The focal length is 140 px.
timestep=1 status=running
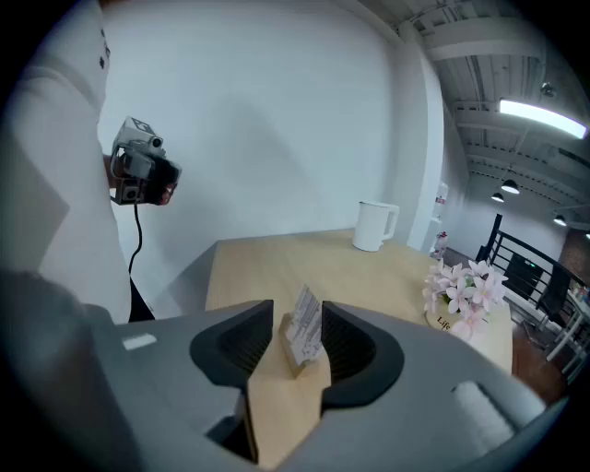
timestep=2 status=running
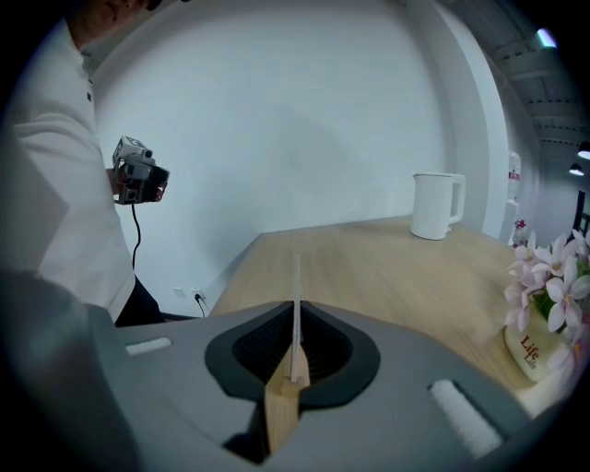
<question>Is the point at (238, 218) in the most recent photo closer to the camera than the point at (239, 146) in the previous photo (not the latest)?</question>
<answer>Nope.</answer>
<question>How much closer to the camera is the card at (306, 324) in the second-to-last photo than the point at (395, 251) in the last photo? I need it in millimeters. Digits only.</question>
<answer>193</answer>
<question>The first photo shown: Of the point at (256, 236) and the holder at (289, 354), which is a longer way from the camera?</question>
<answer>point at (256, 236)</answer>
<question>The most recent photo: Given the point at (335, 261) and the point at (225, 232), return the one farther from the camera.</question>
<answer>point at (225, 232)</answer>
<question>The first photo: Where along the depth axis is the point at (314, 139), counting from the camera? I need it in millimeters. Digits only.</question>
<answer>638</answer>
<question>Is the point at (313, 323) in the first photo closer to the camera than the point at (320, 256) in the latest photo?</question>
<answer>Yep.</answer>
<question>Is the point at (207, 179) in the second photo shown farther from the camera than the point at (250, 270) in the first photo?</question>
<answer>Yep.</answer>
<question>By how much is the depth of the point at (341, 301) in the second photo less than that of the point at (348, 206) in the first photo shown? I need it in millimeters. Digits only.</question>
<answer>627</answer>
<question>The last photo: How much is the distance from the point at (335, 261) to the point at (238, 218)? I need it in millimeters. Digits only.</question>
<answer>518</answer>
